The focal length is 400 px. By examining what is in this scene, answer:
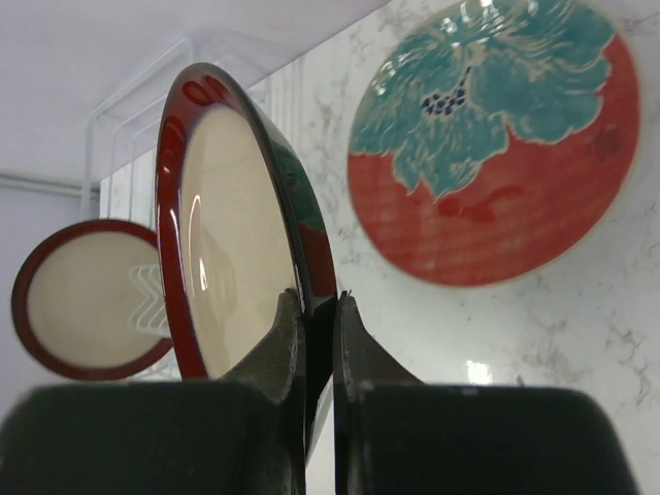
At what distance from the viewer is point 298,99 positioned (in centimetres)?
45.6

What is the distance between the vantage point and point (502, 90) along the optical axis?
291mm

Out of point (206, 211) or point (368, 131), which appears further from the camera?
point (368, 131)

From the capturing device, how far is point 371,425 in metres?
0.03

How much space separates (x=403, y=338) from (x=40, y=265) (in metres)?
0.41

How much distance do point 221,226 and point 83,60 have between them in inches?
14.44

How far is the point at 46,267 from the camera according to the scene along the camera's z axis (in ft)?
1.52

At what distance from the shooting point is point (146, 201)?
0.70 meters

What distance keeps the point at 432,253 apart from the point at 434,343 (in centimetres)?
7.6

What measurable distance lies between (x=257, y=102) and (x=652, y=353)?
0.46 m

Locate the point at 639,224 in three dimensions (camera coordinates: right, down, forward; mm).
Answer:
(190, -15, 243)

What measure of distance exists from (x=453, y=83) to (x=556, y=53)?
0.243 ft

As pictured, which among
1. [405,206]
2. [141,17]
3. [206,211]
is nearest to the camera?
[206,211]

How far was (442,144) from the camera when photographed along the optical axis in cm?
32.1

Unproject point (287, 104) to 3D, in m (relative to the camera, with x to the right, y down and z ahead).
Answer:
(-0.048, -0.168, 0.469)

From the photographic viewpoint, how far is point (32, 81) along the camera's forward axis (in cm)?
47.8

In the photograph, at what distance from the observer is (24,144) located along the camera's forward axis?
655 mm

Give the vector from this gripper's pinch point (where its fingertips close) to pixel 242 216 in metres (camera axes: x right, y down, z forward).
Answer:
(-0.039, -0.036, 0.045)

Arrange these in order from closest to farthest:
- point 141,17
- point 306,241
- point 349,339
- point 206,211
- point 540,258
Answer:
point 349,339 < point 306,241 < point 206,211 < point 540,258 < point 141,17

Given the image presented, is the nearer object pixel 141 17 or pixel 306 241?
pixel 306 241

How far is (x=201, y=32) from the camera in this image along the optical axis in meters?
0.41

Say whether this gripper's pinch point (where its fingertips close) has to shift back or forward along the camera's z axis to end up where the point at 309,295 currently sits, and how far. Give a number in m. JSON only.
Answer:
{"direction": "back", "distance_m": 0.031}

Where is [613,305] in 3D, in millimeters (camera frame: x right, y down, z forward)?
(179, 36, 250)

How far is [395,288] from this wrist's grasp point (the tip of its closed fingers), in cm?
21.7

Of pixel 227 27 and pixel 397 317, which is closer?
pixel 397 317

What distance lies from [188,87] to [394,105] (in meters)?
0.20

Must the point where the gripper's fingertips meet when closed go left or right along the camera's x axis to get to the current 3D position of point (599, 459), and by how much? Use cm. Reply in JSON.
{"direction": "right", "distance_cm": 2.3}
